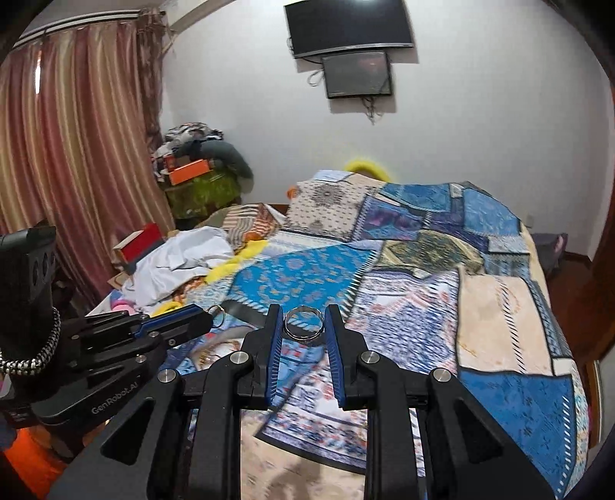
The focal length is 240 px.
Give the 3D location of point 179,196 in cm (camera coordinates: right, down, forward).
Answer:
(-89.4, -43.5, 158.0)

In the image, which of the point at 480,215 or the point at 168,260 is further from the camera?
the point at 168,260

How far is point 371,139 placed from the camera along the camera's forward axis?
4.299 ft

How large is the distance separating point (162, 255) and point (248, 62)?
57.43 inches

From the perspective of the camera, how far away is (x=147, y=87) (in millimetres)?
1374

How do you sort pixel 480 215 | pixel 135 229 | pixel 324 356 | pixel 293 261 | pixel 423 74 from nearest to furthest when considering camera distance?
pixel 324 356 < pixel 293 261 < pixel 480 215 < pixel 423 74 < pixel 135 229

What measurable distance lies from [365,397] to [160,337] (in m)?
0.13

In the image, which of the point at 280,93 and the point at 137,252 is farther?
the point at 280,93

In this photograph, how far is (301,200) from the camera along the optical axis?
739mm

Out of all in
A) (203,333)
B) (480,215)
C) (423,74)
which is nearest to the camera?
(203,333)

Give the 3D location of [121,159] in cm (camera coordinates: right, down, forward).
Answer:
(-137.7, -73.4, 134.9)

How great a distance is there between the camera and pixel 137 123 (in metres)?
1.38

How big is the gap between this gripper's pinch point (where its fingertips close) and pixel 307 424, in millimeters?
135

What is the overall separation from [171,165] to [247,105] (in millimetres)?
717

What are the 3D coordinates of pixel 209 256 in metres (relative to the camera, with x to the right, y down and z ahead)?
(-0.338, 0.008, 0.849)

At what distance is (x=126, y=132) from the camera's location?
1.30m

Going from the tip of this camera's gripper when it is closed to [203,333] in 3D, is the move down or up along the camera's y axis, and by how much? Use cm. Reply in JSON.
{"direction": "down", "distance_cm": 2.0}

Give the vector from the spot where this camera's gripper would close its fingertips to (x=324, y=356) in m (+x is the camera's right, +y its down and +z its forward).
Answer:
(0.030, 0.087, 0.138)

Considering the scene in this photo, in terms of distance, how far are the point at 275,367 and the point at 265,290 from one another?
33.0 cm

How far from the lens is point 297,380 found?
236mm

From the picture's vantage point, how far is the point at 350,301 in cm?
36.1

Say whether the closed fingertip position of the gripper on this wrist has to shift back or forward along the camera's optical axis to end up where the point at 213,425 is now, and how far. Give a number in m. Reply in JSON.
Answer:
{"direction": "back", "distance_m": 0.080}

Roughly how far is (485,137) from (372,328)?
145.8 cm

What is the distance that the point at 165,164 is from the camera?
1.51 m

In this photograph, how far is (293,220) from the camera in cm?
72.5

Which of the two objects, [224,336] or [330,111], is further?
[330,111]

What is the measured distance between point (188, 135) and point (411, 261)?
171.9 centimetres
